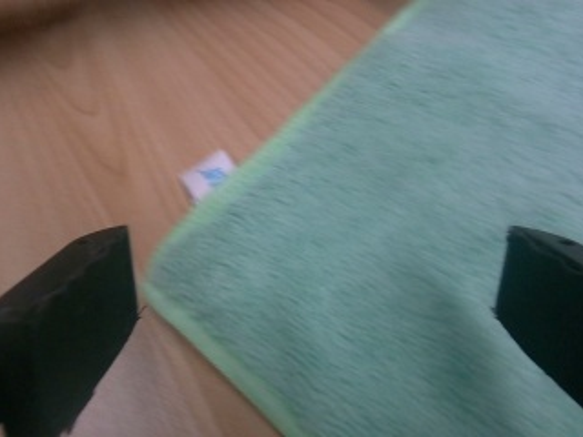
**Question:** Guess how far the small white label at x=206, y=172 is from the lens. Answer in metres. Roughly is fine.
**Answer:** Around 0.16 metres.

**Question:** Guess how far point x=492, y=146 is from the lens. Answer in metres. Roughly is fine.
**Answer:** Around 0.15 metres.

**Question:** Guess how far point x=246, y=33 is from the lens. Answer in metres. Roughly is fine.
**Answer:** Around 0.19 metres.

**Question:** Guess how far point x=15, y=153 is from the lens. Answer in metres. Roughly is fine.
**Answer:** Around 0.17 metres.

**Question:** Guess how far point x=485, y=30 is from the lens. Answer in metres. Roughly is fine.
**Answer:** Around 0.17 metres.

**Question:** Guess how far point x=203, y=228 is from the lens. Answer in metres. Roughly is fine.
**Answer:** Around 0.14 metres.

